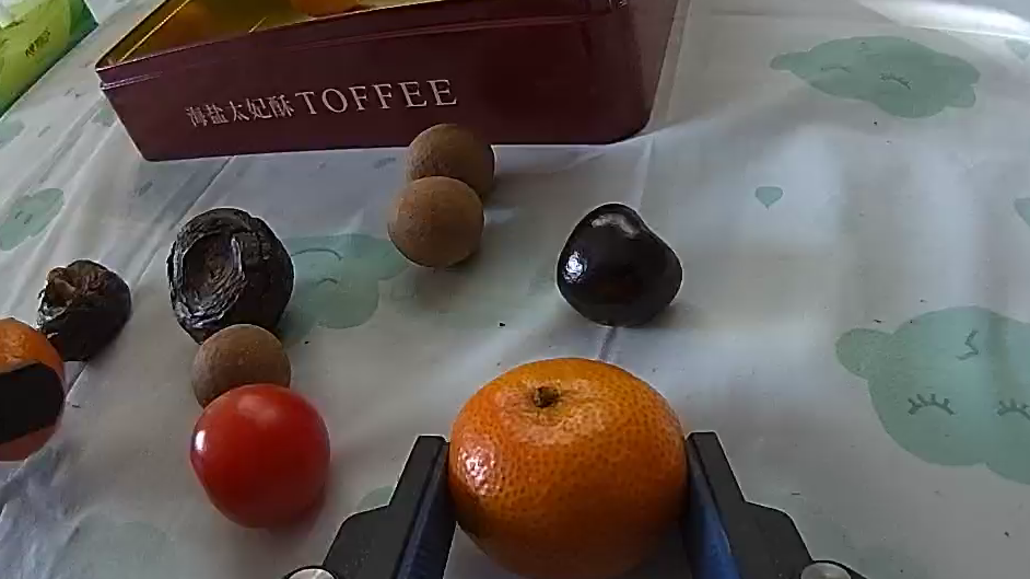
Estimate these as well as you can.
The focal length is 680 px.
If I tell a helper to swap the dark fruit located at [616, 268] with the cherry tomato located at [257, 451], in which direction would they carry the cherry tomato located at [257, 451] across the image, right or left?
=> right
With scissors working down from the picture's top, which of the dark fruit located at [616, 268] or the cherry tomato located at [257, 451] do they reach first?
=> the dark fruit
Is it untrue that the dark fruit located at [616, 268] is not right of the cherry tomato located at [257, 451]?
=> yes
